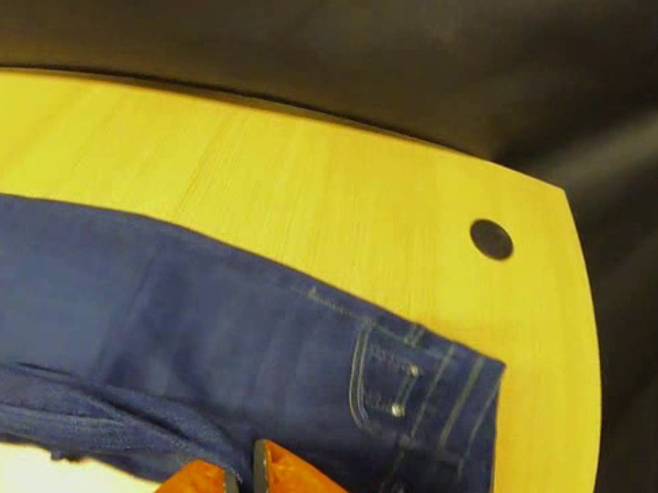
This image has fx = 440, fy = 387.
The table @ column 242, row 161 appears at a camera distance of 42.7 centimeters.
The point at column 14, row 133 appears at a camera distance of 38.0 centimeters.
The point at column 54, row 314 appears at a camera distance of 26.8 centimeters.
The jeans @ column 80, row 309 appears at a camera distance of 27.5 centimeters.
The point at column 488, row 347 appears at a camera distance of 34.9 centimeters.
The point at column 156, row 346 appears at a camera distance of 27.6 centimeters.
